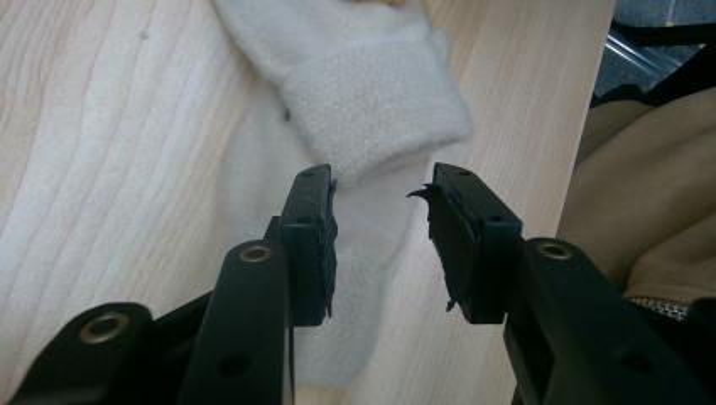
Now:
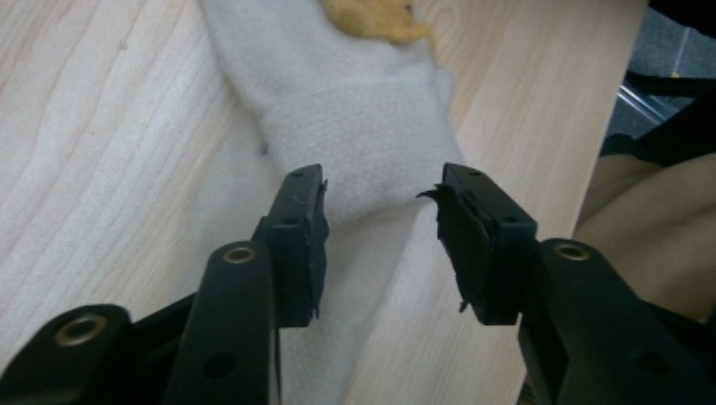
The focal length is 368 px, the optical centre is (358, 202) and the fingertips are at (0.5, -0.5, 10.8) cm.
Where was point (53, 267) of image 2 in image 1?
[111, 238]
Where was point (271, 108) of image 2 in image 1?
[288, 77]
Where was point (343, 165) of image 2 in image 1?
[360, 118]
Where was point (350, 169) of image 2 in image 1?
[366, 121]
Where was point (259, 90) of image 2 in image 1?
[275, 62]
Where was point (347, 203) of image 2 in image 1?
[366, 151]
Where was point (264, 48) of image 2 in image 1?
[274, 23]
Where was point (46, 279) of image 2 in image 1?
[107, 247]
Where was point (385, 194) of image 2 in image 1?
[400, 141]
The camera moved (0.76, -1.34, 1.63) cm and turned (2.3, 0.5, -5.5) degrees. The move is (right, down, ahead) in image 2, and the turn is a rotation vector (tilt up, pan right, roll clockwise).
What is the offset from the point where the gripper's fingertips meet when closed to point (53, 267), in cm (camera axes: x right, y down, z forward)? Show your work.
Match in image 1: (111, 238)
Lens distortion: small
Without the rotation = (111, 238) rotated by (-2.3, -0.5, 5.5) degrees = (102, 229)
Shift in x = 102 - 53 = 49 px
Pixels from centre = 102 - 358 = -256 px
Depth = (focal length * move right - pixels from centre * move ahead) / shift = (368 * 0.76 - (-256) * 1.63) / 49 = (279.68 - (-417.28)) / 49 = 696.96 / 49 = 14.2 cm
Right of the camera = (x - centre x) * depth / focal length = (53 - 358) * 14.2 / 368 = -11.8 cm
Down from the camera = (y - centre y) * depth / focal length = (267 - 202) * 14.2 / 368 = 2.5 cm
Offset = (right, down, depth) - fingertips = (-11.8, 2.5, 14.2) - (0.5, -0.5, 10.8) = (-12.3, 3.0, 3.4) cm
Between the fingers? no
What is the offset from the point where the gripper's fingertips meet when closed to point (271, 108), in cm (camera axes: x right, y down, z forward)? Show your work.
Match in image 1: (288, 77)
Lens distortion: small
Without the rotation = (288, 77) rotated by (-2.3, -0.5, 5.5) degrees = (297, 87)
Shift in x = 297 - 271 = 26 px
Pixels from centre = 297 - 358 = -61 px
Depth = (focal length * move right - pixels from centre * move ahead) / shift = (368 * 0.76 - (-61) * 1.63) / 26 = (279.68 - (-99.43)) / 26 = 379.11 / 26 = 14.6 cm
Right of the camera = (x - centre x) * depth / focal length = (271 - 358) * 14.6 / 368 = -3.5 cm
Down from the camera = (y - centre y) * depth / focal length = (108 - 202) * 14.6 / 368 = -3.7 cm
Offset = (right, down, depth) - fingertips = (-3.5, -3.7, 14.6) - (0.5, -0.5, 10.8) = (-4.0, -3.2, 3.8) cm
Between the fingers? no
